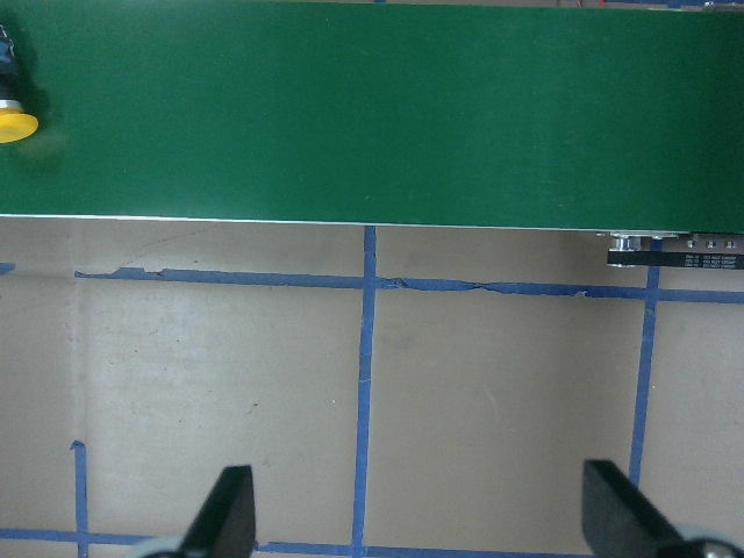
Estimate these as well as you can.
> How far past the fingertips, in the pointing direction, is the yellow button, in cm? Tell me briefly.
21.1 cm.
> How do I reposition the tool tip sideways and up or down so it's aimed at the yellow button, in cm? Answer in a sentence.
Adjust 25.2 cm left and 14.0 cm up.
